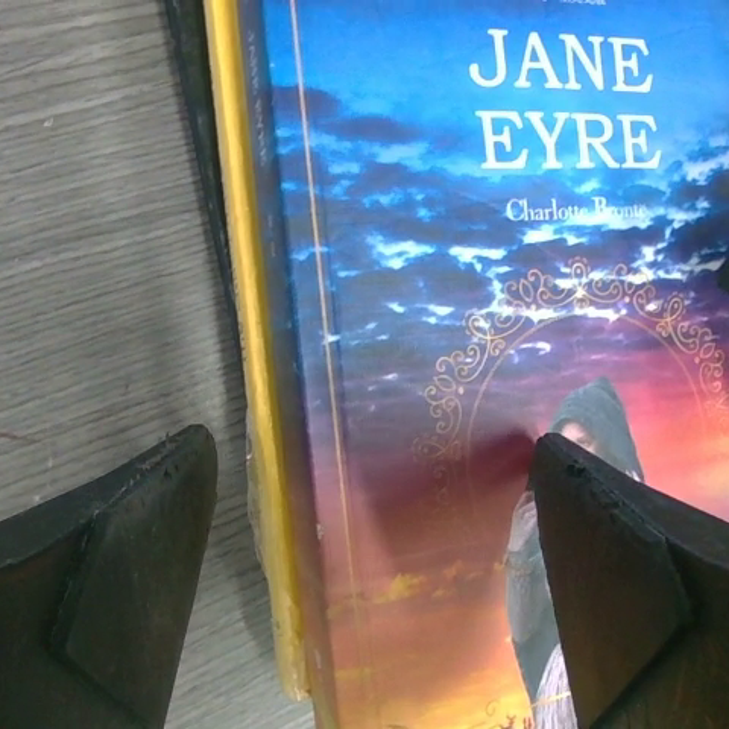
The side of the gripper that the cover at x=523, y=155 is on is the right.
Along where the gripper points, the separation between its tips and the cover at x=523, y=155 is 5.3 cm.
